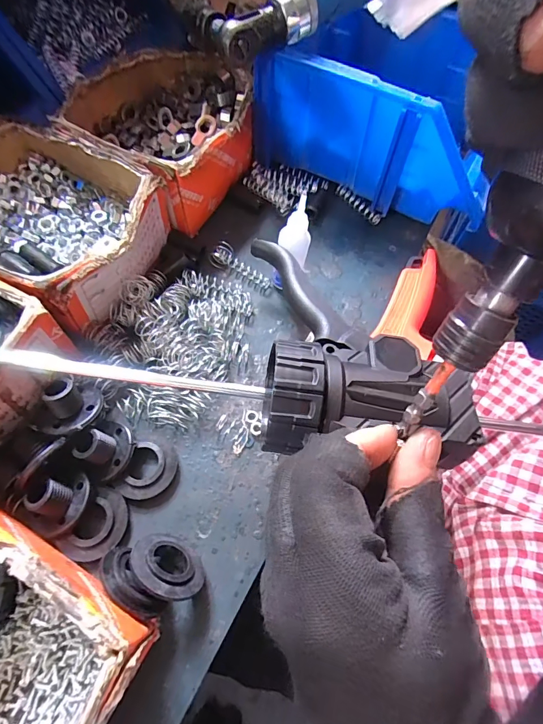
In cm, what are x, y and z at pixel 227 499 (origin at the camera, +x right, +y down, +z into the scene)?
(-3.1, 9.6, 27.9)

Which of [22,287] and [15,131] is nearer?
[22,287]

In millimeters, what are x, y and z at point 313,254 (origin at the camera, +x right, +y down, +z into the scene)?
(40, -103, 379)

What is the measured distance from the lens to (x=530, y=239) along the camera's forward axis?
0.352 ft

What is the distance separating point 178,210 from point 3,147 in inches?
6.40

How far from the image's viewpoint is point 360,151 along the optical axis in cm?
36.8

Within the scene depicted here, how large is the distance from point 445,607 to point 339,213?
360mm

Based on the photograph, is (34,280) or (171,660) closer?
(171,660)

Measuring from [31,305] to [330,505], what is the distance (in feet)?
0.756

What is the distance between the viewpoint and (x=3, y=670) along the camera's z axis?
225mm

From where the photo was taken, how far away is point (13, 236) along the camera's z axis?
0.339 meters

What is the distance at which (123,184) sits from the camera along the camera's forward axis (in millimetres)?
346

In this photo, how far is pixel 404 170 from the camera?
363mm

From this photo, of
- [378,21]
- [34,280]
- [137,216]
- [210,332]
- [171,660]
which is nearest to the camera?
[171,660]

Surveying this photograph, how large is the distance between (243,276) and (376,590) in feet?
0.965

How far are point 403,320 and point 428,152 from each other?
0.155 meters

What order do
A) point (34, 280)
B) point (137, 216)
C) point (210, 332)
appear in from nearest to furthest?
point (34, 280) → point (137, 216) → point (210, 332)

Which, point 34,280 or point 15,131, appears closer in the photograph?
point 34,280

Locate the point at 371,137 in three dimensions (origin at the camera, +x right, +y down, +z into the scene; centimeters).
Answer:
(8.7, -19.6, 34.9)

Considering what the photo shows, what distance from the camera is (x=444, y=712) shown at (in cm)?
11.4

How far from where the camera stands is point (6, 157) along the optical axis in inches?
14.03

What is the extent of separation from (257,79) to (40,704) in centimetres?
47.1

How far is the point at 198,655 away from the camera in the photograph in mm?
239
